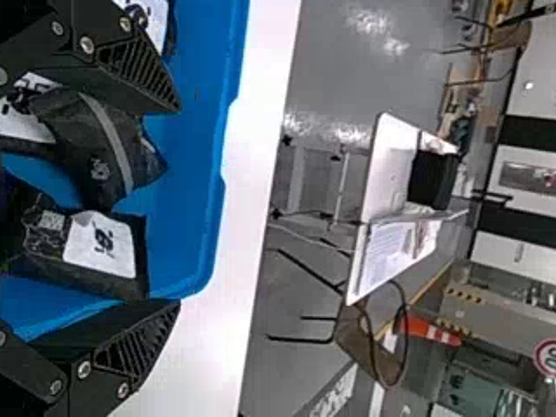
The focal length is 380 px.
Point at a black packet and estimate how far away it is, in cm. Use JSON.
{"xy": [75, 249], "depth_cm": 27.8}
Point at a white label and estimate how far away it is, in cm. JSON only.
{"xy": [99, 247], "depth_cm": 29.8}
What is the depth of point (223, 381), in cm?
59.8
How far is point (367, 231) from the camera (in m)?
1.15
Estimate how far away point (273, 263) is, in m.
2.08
